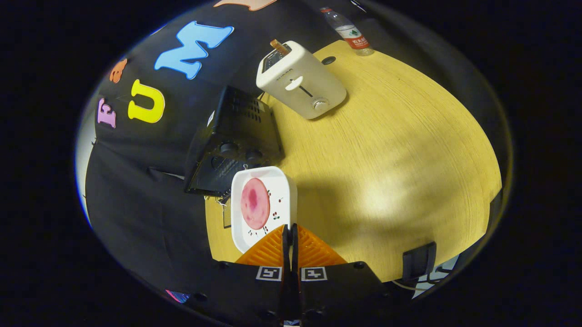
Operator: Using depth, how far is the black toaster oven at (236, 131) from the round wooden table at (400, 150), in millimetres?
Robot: Approx. 240 mm
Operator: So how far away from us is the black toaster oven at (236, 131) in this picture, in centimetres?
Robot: Approx. 21.1 cm
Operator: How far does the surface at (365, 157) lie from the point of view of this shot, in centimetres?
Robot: Approx. 19.4 cm
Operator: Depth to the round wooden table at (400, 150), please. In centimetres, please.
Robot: Approx. 15.7 cm
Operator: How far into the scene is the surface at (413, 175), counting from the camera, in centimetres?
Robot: Approx. 13.5 cm
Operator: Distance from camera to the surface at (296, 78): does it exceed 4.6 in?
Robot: Yep
